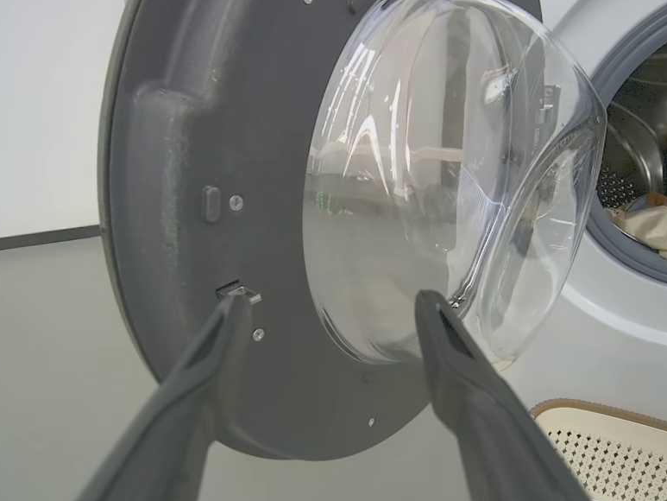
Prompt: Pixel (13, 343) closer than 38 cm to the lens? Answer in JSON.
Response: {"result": false}

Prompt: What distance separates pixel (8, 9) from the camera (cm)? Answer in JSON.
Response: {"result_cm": 103.9}

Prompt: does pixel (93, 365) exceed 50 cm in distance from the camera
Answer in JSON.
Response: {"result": true}

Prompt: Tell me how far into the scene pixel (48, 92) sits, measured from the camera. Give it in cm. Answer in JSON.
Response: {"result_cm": 114.9}

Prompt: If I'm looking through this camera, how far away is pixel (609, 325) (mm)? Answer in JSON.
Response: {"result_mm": 519}

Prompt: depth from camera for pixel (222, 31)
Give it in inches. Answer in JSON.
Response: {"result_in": 6.2}

